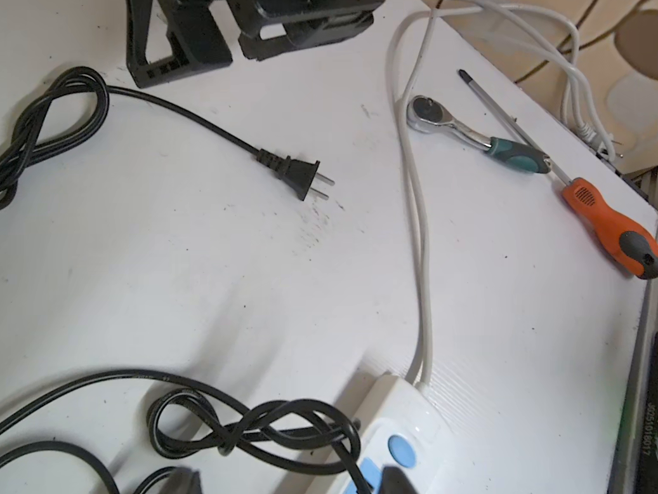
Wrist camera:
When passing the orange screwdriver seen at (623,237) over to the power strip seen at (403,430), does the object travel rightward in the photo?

No

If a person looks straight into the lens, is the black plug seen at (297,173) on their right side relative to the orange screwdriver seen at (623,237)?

Yes

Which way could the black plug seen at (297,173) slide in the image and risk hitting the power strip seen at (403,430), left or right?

Right

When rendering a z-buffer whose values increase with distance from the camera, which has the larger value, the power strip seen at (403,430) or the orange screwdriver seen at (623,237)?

The orange screwdriver

